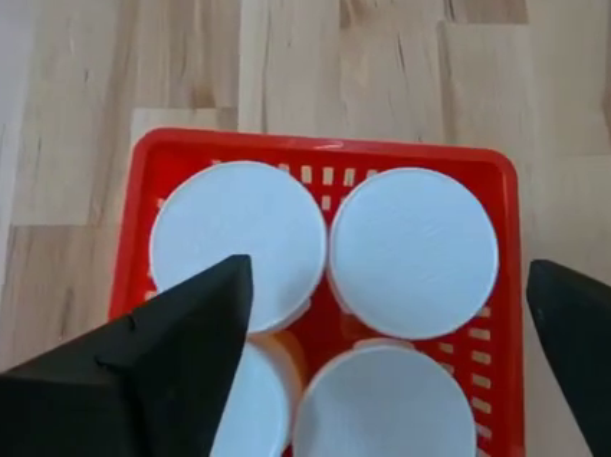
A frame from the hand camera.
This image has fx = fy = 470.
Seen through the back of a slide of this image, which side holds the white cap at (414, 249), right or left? left
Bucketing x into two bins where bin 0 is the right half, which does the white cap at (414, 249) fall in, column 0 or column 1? column 0
